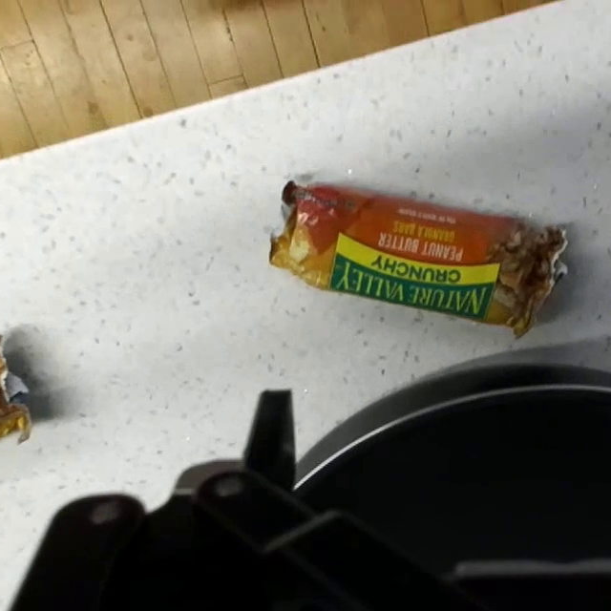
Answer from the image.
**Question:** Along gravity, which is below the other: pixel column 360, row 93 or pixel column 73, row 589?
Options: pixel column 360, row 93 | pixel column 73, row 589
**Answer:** pixel column 360, row 93

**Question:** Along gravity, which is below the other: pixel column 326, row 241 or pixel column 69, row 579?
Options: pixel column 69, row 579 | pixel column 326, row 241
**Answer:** pixel column 326, row 241

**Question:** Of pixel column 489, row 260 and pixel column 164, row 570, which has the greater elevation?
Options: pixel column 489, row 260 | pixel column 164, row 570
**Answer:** pixel column 164, row 570

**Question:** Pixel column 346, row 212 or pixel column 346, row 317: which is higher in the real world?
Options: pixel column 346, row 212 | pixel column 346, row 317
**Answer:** pixel column 346, row 212

